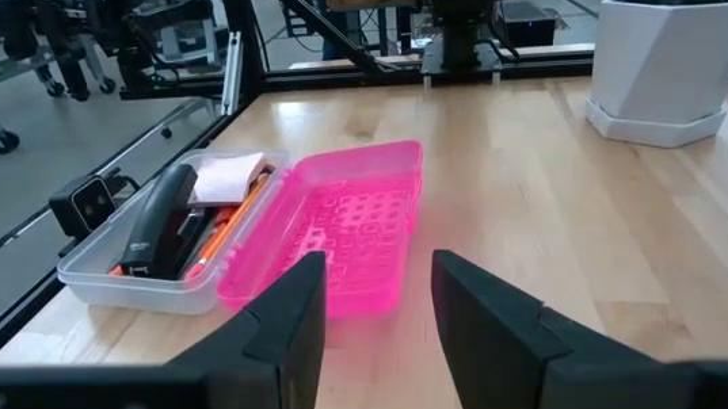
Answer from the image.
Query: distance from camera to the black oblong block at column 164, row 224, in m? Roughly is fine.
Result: 0.36 m
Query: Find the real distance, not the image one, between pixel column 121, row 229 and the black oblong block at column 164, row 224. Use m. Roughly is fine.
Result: 0.07 m
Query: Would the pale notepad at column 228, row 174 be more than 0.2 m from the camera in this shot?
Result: Yes
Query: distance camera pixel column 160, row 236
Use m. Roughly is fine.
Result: 0.35 m
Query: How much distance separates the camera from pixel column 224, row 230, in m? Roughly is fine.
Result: 0.38 m
